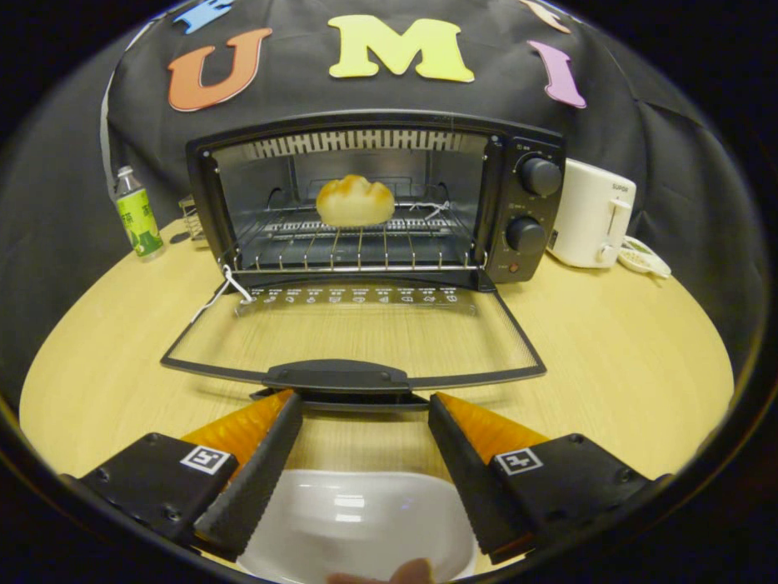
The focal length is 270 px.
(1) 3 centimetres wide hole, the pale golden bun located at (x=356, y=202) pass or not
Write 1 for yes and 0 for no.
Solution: 0
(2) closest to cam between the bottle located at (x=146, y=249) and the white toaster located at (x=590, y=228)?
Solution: the white toaster
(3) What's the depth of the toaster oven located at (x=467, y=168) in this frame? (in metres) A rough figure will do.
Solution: 0.22 metres
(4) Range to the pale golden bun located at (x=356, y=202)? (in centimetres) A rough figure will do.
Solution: 23 centimetres
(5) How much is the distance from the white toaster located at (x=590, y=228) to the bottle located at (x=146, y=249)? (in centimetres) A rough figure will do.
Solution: 66 centimetres
